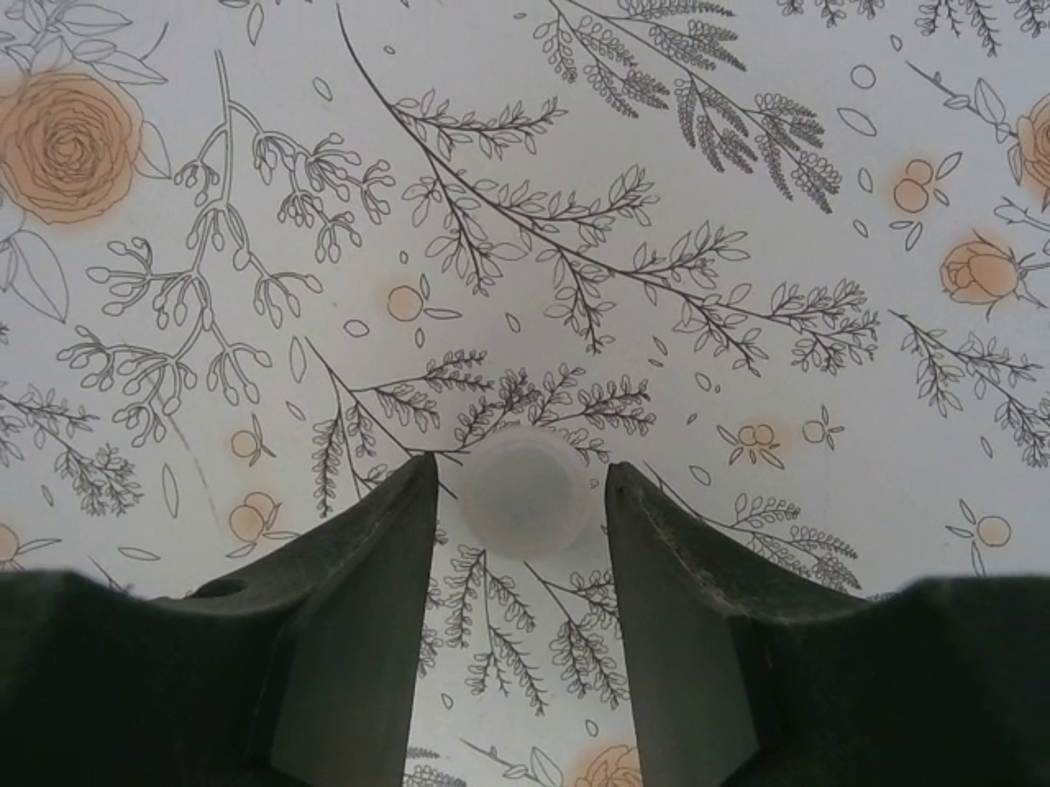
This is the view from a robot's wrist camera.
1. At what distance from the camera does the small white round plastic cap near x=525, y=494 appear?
Estimated at 16.4 cm.
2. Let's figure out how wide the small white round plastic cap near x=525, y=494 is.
About 3.4 cm, judging by the image.
